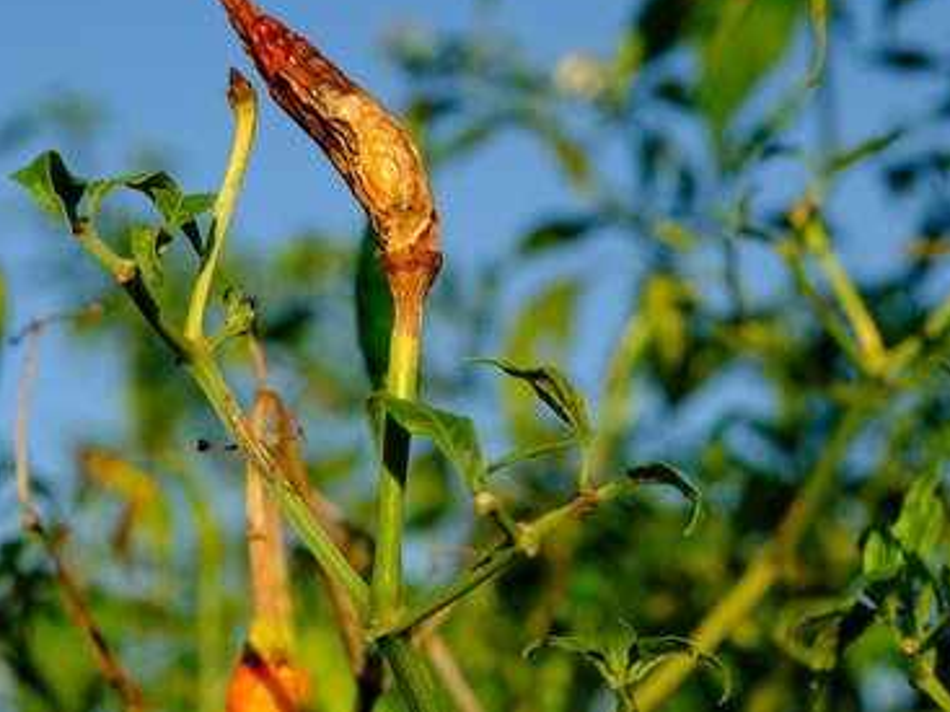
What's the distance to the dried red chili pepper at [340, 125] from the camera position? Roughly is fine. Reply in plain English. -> I'd estimate 36 centimetres.
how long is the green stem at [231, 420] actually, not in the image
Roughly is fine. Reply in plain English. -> close to 5 centimetres
